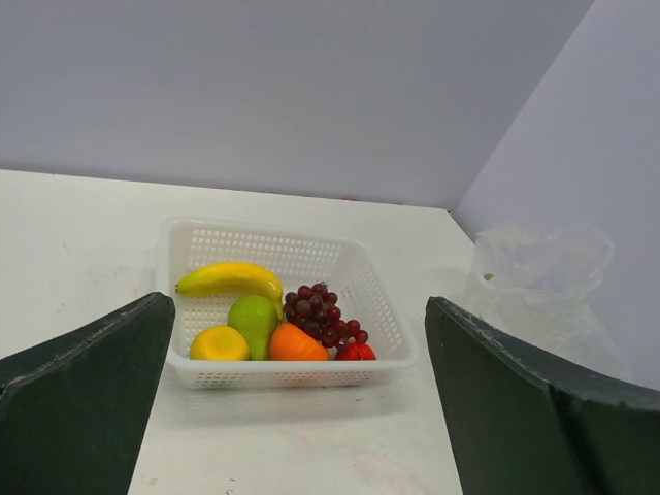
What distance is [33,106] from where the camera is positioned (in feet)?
2.263

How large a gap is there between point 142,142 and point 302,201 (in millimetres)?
356

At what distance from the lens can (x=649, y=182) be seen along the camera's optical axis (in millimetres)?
862

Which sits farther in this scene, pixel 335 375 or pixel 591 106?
pixel 591 106

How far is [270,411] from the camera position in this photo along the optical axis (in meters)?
0.583

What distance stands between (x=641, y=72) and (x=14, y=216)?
3.761 ft

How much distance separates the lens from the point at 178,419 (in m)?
0.531

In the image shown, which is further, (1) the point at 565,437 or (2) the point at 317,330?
(2) the point at 317,330

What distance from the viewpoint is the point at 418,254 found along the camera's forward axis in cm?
101.1

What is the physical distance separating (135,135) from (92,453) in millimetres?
793

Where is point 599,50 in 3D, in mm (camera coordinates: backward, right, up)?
(-948, 561, 411)

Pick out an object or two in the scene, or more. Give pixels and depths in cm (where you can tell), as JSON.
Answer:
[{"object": "basket", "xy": [289, 372], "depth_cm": 55.1}, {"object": "bag", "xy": [536, 278]}]

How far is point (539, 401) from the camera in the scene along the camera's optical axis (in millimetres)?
74

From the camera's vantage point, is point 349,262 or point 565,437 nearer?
point 565,437

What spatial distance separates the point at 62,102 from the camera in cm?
70.3

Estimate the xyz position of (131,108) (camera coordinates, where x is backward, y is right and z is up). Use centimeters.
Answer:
(-75.1, -34.1, 23.8)

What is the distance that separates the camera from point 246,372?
51.0 cm

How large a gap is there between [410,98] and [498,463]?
0.944m
